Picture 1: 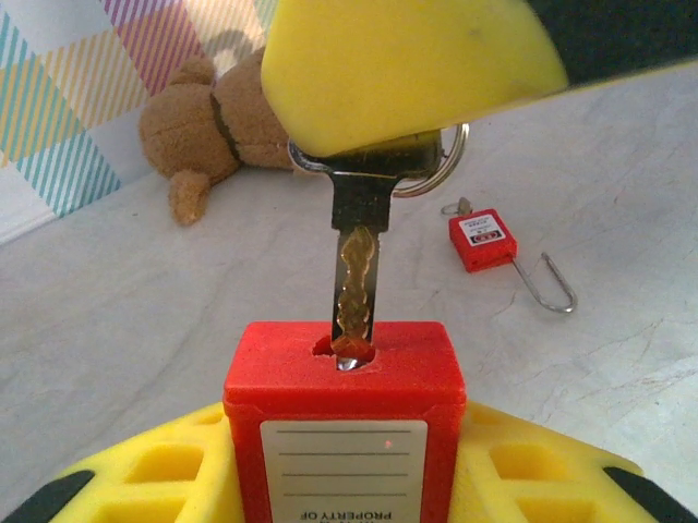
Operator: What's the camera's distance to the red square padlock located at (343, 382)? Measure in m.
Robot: 0.066m.
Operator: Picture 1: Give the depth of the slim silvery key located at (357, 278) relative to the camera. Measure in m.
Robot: 0.073m.
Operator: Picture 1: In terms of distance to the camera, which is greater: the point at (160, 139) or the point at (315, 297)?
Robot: The point at (160, 139).
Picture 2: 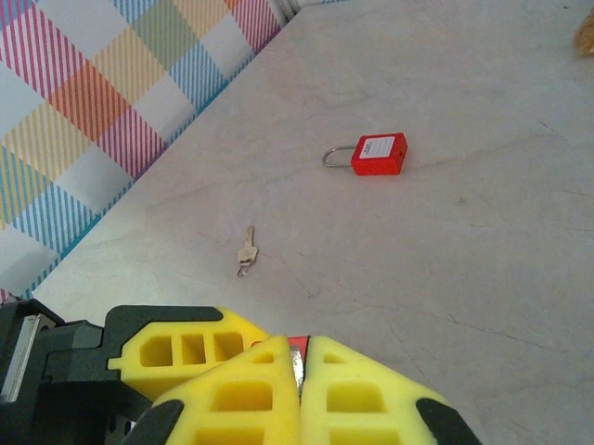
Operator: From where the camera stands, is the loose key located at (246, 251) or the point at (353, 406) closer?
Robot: The point at (353, 406).
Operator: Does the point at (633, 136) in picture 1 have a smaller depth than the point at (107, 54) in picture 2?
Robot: Yes.
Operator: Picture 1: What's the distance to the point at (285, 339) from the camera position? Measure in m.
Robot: 0.077m.
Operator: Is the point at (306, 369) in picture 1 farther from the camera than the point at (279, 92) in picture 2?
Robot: No.
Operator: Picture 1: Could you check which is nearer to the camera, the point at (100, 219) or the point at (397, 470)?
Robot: The point at (397, 470).
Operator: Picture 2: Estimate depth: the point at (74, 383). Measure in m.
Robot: 0.111m.
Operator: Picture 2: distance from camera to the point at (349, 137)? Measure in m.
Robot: 0.415m.
